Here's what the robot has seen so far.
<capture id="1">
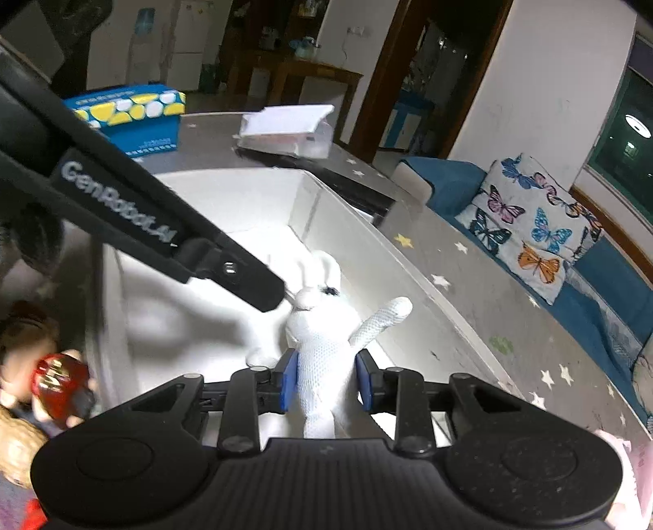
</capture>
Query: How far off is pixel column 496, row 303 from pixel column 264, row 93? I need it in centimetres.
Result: I'd say 406.5 cm.
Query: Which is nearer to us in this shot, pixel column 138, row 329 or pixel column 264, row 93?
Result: Pixel column 138, row 329, I think.
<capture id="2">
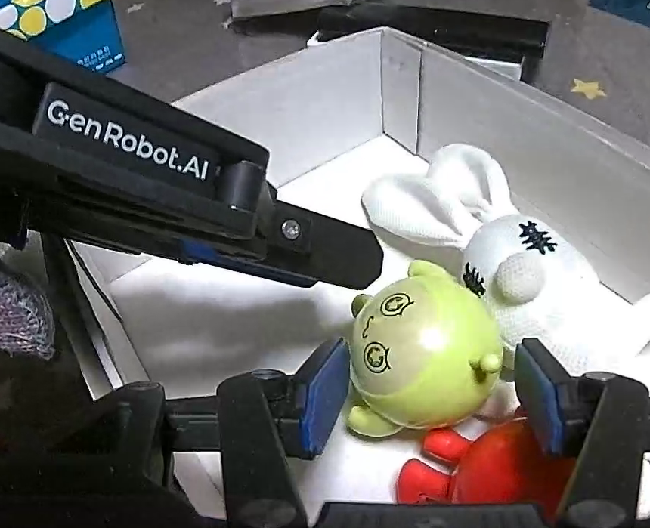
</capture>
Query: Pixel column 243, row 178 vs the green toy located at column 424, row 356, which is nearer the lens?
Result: Pixel column 243, row 178 sits closer.
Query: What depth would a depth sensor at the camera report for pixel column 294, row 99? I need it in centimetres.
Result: Its depth is about 27.0 cm.
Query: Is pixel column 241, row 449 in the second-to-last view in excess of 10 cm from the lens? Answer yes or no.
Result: No
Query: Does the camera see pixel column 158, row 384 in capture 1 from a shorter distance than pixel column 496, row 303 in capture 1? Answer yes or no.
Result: Yes
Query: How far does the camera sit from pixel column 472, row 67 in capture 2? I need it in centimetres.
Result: Pixel column 472, row 67 in capture 2 sits about 23.2 cm away.
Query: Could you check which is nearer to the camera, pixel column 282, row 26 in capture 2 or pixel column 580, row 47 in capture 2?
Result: It looks like pixel column 580, row 47 in capture 2 is nearer.
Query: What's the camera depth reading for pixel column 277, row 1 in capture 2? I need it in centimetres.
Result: Depth: 40.4 cm.
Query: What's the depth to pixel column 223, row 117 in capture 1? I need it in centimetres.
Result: Roughly 57.4 cm from the viewpoint.
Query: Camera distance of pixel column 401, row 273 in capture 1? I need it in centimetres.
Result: Estimated at 20.6 cm.
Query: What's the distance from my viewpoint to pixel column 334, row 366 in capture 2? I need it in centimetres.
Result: Pixel column 334, row 366 in capture 2 sits about 12.6 cm away.
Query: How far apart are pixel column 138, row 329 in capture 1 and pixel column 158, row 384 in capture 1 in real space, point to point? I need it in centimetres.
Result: The distance is about 4.7 cm.
